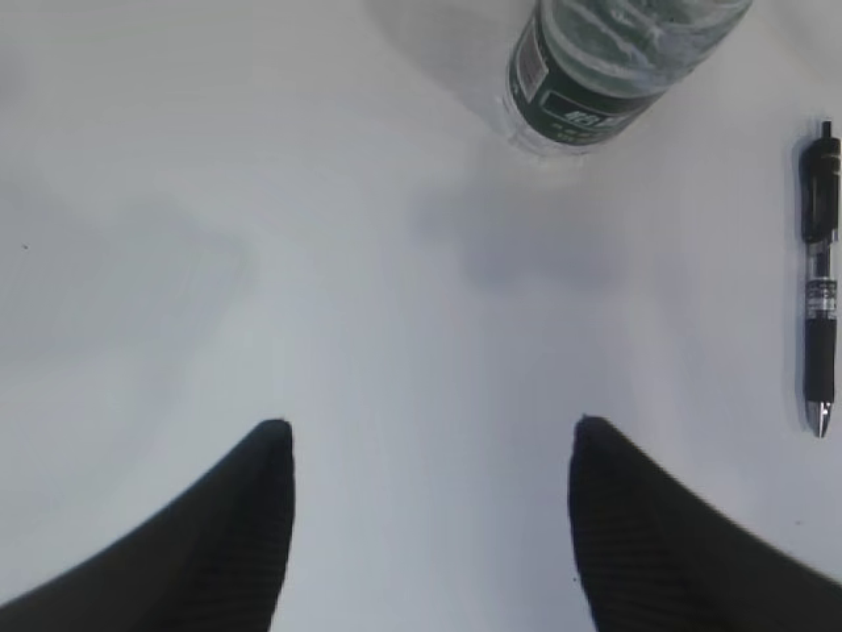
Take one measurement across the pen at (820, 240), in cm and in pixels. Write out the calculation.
Actual size ≈ 14.1 cm
Endpoints: (820, 124), (820, 437)
Size in the image = 437 − 124 = 313 px
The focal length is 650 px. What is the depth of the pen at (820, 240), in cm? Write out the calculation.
Depth = focal length × actual size / size in the image = 650 × 14.1 / 313 = 29.3 cm
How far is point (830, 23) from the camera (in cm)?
30.2
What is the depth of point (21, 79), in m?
0.28
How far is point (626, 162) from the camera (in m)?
0.29
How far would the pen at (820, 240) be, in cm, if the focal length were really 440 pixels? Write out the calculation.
Depth = focal length × actual size / size in the image = 440 × 14.1 / 313 = 19.8 cm
